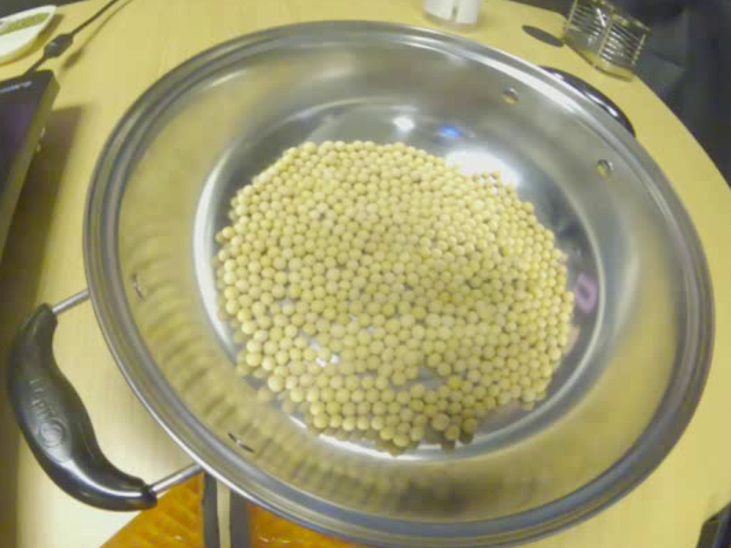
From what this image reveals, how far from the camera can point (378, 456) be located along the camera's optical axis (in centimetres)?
16.4

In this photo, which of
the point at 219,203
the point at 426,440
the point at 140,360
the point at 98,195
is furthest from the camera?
the point at 219,203

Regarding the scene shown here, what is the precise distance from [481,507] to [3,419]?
0.22 metres

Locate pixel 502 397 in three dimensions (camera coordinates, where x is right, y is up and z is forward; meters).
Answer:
(0.066, -0.060, 0.188)

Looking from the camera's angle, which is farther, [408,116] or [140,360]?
[408,116]

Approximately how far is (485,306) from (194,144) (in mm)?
167

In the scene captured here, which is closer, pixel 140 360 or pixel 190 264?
pixel 140 360

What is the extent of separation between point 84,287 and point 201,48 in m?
0.27

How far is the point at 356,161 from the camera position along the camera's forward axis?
0.24 meters

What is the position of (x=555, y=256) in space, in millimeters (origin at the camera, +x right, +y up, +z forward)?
(109, 12, 231)

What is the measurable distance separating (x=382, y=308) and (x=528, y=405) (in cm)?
8.7

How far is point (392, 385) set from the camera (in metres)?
0.18

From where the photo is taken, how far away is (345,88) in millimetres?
240

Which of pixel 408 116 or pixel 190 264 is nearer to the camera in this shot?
pixel 190 264

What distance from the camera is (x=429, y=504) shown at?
13.5 centimetres

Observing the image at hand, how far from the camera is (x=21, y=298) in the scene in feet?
0.59

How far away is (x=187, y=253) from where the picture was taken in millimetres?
185

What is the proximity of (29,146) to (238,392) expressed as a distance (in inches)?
7.74

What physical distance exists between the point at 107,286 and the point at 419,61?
0.22 meters

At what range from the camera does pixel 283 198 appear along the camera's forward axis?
0.716 ft

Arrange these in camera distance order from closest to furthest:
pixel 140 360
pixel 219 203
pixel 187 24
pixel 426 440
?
1. pixel 140 360
2. pixel 426 440
3. pixel 219 203
4. pixel 187 24

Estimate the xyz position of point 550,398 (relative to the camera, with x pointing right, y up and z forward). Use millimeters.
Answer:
(92, -62, 190)

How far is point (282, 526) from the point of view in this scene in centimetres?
10.0
